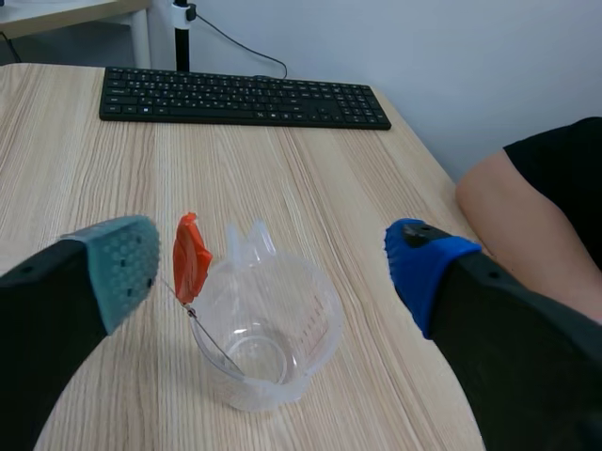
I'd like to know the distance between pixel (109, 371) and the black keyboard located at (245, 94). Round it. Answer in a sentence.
I'd say 41 cm.
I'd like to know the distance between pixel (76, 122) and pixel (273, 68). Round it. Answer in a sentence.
I'd say 42 cm.
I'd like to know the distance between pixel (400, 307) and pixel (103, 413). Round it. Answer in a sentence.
I'd say 25 cm.
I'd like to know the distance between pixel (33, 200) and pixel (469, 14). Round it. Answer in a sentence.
I'd say 62 cm.
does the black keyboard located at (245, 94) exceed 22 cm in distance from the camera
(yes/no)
yes
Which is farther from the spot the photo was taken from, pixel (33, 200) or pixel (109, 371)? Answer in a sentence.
The farther one is pixel (33, 200).
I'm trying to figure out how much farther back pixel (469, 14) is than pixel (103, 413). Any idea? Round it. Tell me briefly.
Around 31 cm deeper.
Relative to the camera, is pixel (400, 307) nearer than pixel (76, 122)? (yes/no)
yes
